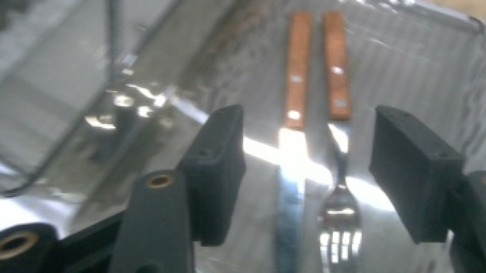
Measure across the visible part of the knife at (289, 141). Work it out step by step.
True size: about 1.8 cm
Edges: (279, 141), (305, 142)
Size in the image = sqrt((305 - 279)^2 + (142 - 141)^2) = 26 px
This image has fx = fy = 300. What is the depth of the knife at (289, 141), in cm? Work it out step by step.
Distance from the camera = focal length * true size / size in the image = 300 * 1.8 / 26 = 20.8 cm
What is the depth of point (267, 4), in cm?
20.4
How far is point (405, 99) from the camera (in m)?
0.221
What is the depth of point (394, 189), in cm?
8.8
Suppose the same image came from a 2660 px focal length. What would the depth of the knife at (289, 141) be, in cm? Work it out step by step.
Distance from the camera = focal length * true size / size in the image = 2660 * 1.8 / 26 = 184.2 cm
